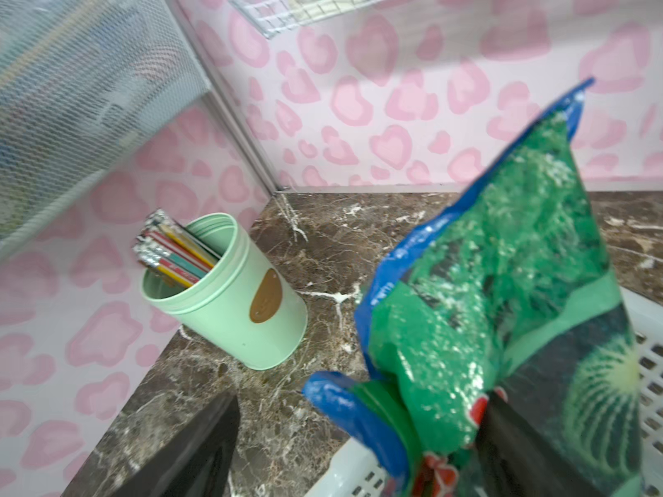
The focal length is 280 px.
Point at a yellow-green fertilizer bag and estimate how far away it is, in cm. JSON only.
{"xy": [466, 287], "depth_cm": 8.4}
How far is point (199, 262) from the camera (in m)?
0.283
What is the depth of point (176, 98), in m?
0.357
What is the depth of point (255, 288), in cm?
28.2
